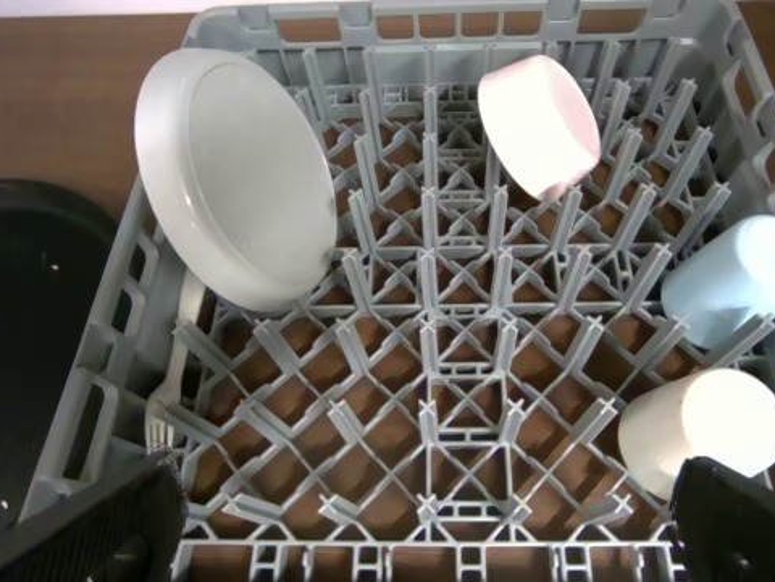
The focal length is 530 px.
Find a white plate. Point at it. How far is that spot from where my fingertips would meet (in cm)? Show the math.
Where the fingertips would meet: pixel (428, 482), depth ≈ 9.5 cm
White plate: pixel (233, 175), depth ≈ 32.7 cm
Forward = object depth - fingertip depth = 32.7 - 9.5 = 23.2 cm
Right of the fingertips ≈ -12.3 cm
Down from the fingertips ≈ -10.6 cm
Distance = √(forward² + right² + down²) = √(23.2² + (-12.3)² + (-10.6)²) = 28.3 cm
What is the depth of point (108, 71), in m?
0.606
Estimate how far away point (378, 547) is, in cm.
34.1
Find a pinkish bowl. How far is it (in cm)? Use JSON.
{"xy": [536, 125], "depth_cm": 39.6}
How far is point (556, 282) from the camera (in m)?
0.428
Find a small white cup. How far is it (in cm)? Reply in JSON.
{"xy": [711, 429], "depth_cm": 28.2}
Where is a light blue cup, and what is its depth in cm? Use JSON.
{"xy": [738, 278], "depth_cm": 33.6}
